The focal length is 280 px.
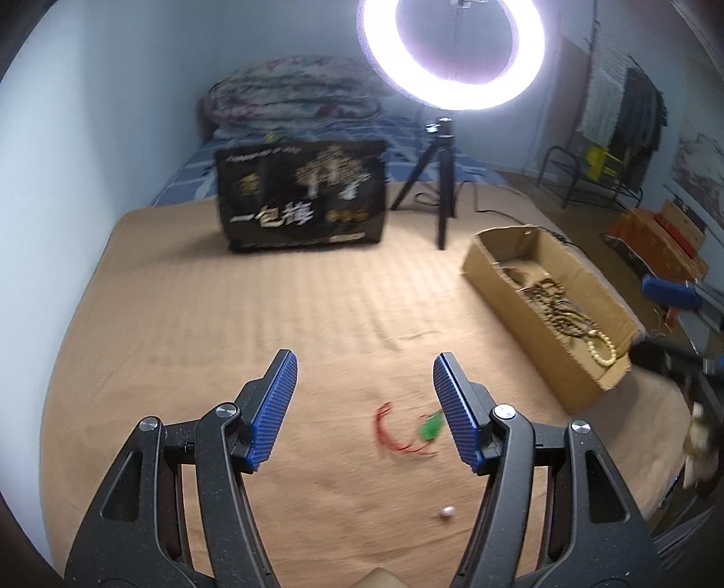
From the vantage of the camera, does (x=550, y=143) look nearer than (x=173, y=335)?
No

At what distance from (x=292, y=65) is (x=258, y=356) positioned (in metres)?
1.045

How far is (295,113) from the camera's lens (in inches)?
36.41

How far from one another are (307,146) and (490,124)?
6.192ft

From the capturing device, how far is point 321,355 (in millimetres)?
275

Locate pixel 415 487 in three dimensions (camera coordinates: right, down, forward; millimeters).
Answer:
(44, 169, 185)

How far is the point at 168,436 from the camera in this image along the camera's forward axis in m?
0.062

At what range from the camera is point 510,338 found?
0.999ft

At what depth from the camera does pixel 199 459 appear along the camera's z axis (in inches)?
2.05

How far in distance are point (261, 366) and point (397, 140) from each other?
965mm

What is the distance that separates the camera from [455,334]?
307mm

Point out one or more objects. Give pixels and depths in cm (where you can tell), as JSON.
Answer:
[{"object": "red cord", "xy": [407, 430]}, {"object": "ring light", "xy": [452, 54]}, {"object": "small pale bead", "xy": [447, 512], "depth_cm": 16.3}, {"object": "black tripod", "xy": [444, 181], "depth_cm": 40.0}, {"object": "cardboard box", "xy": [511, 290], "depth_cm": 28.5}, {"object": "cream bead bracelet", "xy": [601, 351]}]

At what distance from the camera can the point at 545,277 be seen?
0.380 m

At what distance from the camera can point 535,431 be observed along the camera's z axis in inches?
2.61

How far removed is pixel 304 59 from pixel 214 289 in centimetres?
98.7

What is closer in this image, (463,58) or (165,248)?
(463,58)

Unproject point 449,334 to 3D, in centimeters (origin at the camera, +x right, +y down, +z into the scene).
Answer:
(10.0, 5.6, 30.6)

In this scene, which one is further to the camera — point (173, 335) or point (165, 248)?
point (165, 248)
